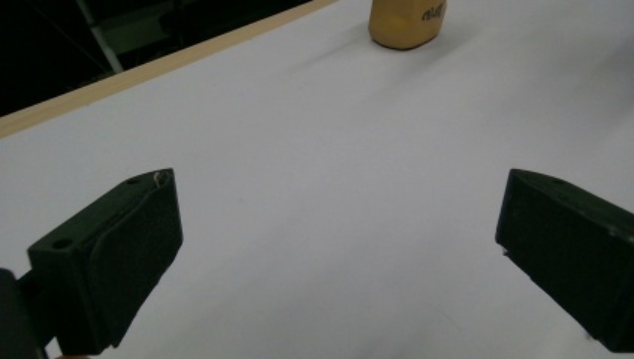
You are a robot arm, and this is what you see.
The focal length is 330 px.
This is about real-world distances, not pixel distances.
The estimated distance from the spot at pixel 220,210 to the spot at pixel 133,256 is 147 mm.
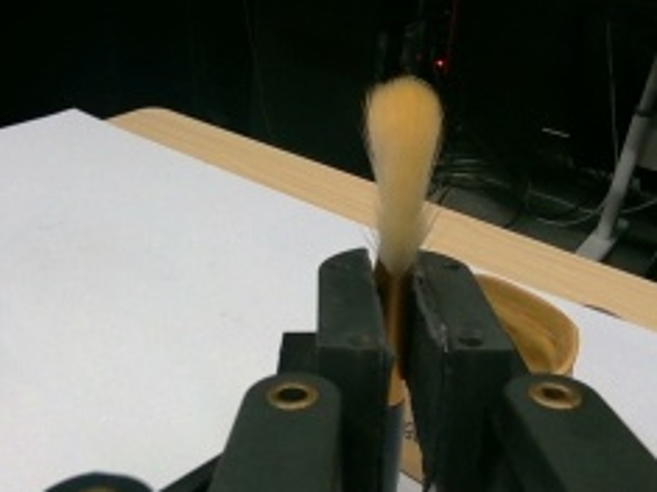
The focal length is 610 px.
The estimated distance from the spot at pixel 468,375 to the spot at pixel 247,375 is 266 mm.
